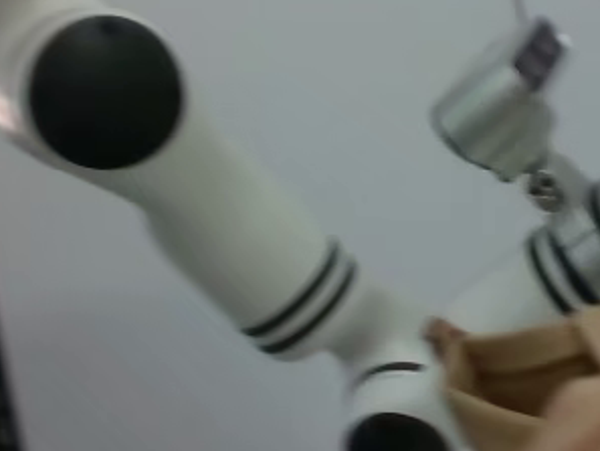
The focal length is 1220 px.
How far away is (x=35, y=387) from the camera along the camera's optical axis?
0.87 metres

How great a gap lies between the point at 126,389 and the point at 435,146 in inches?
10.62

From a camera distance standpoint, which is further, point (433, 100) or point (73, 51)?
point (433, 100)

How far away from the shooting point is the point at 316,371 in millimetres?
858

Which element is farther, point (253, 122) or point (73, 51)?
point (253, 122)

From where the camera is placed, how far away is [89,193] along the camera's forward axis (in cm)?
85.0

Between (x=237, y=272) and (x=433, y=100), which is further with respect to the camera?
(x=433, y=100)

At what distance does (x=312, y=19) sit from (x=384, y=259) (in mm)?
175

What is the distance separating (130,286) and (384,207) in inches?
7.15

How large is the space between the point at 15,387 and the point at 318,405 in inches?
8.08

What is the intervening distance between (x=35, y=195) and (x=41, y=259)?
0.04m

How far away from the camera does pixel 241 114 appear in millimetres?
850

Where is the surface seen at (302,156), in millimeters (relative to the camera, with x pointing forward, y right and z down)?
(852, 1, -48)

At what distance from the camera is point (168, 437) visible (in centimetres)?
86.6

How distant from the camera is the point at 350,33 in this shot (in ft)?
2.77

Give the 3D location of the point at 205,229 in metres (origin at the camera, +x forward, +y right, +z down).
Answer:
(0.547, -0.042, 0.002)

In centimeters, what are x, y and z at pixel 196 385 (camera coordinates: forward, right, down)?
(86.2, -7.0, 11.0)

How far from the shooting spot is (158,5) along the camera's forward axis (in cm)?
84.6

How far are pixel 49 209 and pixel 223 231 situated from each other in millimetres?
330

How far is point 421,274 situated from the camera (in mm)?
857

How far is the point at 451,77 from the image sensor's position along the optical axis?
2.769 ft
